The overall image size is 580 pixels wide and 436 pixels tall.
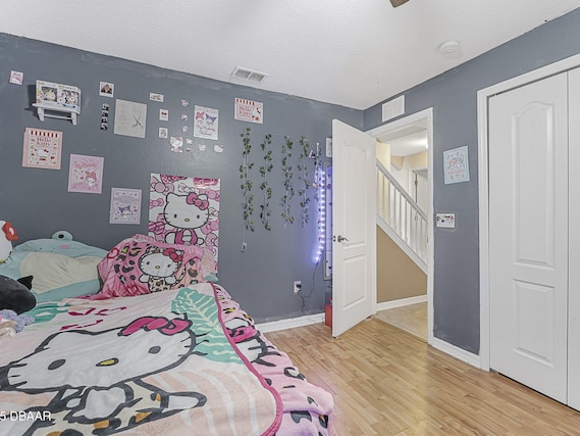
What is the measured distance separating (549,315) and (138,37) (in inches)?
136

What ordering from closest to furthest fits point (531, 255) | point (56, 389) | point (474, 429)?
point (56, 389), point (474, 429), point (531, 255)

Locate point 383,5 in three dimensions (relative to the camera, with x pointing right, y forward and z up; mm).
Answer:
(571, 1765, 1288)

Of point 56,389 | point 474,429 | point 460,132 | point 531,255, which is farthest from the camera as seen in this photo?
point 460,132

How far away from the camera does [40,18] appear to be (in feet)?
6.52

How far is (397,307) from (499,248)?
1895mm

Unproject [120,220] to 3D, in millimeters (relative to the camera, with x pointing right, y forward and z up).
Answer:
(-1401, 2448, -17)

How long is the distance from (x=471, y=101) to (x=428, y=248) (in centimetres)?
130

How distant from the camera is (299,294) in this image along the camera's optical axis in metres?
3.15

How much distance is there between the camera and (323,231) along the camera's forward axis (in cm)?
326

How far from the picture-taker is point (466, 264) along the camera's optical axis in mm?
2402

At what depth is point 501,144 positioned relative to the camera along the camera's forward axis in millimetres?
2160

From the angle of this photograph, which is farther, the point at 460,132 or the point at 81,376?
the point at 460,132

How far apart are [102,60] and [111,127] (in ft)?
1.77

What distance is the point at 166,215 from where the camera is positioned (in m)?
2.59

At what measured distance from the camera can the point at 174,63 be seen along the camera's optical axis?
2.54 metres

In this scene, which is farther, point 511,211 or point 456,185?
point 456,185

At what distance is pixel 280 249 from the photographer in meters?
3.05

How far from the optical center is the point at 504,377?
2111mm

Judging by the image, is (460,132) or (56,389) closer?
(56,389)

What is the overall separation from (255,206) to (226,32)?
1.48 m

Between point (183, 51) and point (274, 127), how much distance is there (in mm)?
1049

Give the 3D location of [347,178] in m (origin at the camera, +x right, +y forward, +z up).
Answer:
(0.59, 2.98, 0.41)
